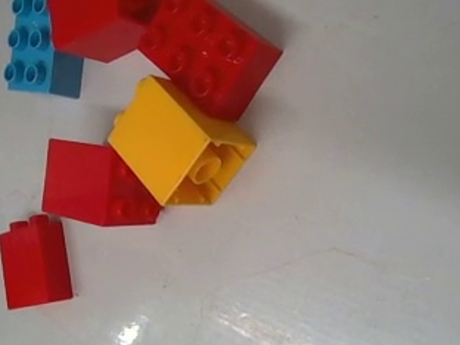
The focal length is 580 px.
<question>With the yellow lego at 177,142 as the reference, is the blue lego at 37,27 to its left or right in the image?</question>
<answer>left</answer>
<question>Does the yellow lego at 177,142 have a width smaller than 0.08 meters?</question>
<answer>Yes</answer>
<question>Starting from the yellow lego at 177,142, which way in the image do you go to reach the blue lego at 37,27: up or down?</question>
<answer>up</answer>
